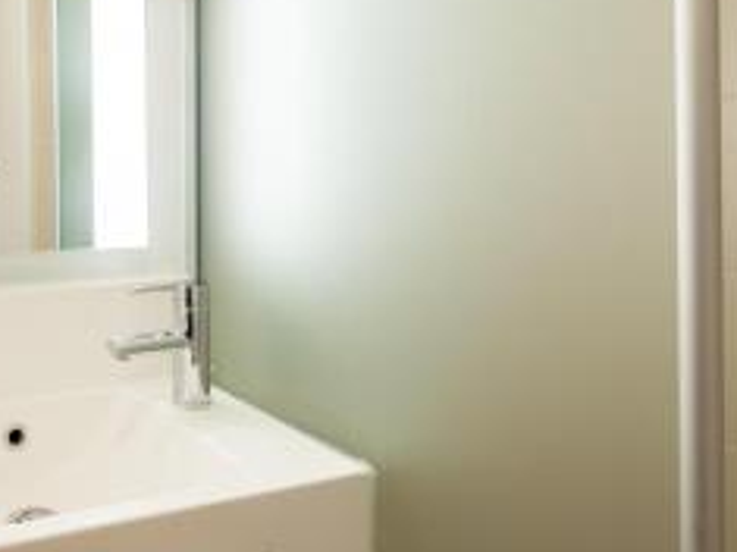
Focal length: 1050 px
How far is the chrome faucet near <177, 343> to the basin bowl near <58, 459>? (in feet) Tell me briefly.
Somewhere around 0.7 ft.
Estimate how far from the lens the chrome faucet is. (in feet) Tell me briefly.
Close to 4.0 ft.
